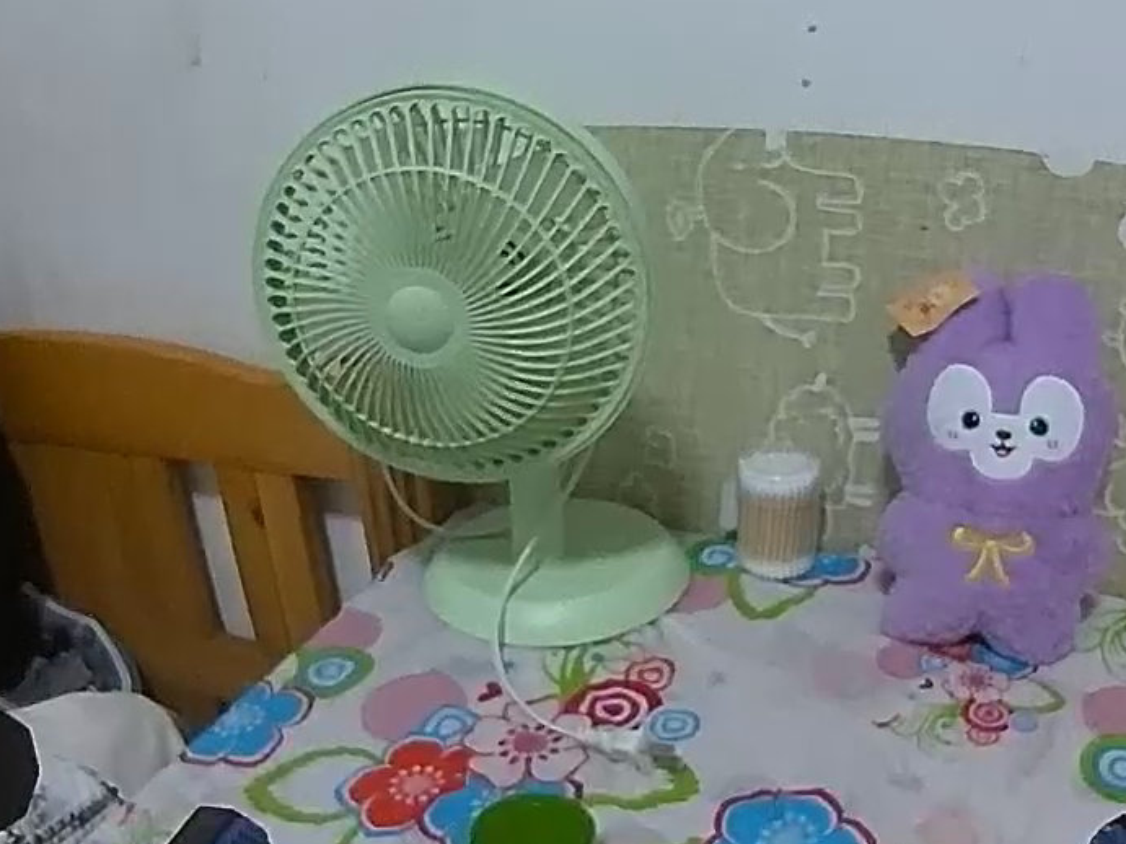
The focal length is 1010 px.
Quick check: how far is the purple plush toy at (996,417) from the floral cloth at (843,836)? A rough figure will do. 249mm.
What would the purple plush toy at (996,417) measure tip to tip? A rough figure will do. 216mm.
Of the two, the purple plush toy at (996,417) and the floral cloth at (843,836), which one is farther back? The purple plush toy.
